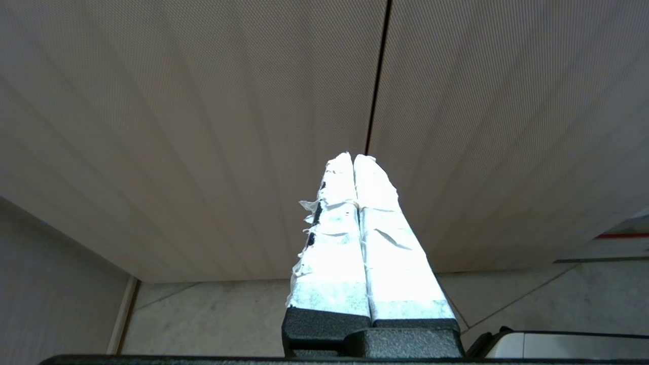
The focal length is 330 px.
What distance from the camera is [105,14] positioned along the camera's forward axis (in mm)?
204

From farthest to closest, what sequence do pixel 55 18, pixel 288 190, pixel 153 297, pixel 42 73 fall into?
pixel 153 297 > pixel 288 190 > pixel 42 73 > pixel 55 18

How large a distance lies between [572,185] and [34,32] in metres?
0.541

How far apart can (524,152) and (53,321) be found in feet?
2.325

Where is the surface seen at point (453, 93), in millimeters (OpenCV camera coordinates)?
(103, -76, 265)

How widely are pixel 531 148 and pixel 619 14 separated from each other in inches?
5.50

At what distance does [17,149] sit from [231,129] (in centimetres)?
21.6

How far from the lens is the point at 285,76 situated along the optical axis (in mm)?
246

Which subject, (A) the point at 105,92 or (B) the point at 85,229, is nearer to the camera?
(A) the point at 105,92

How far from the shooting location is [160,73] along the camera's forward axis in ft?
0.794

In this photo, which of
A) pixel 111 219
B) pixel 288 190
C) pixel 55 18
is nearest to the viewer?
pixel 55 18

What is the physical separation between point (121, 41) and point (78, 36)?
27 millimetres

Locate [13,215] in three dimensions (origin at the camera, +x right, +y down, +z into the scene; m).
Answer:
(-0.434, 0.039, 0.453)

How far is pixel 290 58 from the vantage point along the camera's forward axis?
23.2cm

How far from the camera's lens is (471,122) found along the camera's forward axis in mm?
296

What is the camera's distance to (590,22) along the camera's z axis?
0.712ft

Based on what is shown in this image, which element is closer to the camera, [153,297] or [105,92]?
[105,92]

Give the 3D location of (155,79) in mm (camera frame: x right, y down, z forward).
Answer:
(-128, -82, 246)

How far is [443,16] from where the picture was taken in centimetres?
21.0

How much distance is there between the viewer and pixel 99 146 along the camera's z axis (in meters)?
0.312

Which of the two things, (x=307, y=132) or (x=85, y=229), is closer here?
(x=307, y=132)

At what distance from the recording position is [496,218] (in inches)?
18.70

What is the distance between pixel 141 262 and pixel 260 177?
0.372 m
